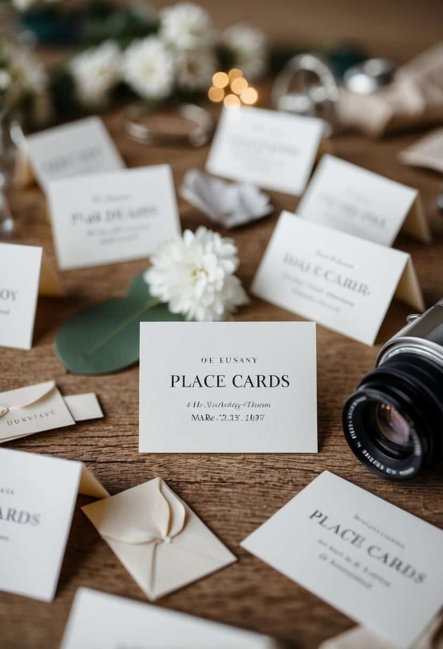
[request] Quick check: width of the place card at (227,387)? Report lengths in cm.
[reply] The width of the place card at (227,387) is 8.8 cm.
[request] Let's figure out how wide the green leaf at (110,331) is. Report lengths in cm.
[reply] The estimated width of the green leaf at (110,331) is 4.0 cm.
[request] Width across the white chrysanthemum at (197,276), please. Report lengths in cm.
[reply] From the image, the width of the white chrysanthemum at (197,276) is estimated at 5.7 cm.
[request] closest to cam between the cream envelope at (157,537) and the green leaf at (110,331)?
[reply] Checking the cream envelope at (157,537) against the green leaf at (110,331), the one with less depth is the cream envelope.
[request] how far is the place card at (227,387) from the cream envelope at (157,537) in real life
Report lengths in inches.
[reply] distance from the cream envelope at (157,537) to the place card at (227,387) is roughly 3.3 in
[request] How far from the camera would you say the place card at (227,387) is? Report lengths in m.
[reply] In this image, the depth of the place card at (227,387) is roughly 0.474 m.
